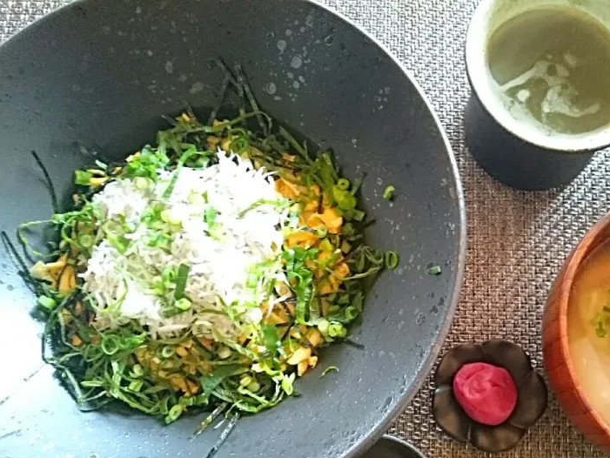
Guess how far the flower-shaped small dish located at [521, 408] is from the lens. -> approximately 50.3 cm
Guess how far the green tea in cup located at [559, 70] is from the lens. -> approximately 51.4 cm
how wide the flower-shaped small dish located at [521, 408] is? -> approximately 5.2 cm
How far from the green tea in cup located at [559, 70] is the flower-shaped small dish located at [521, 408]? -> approximately 16.4 cm
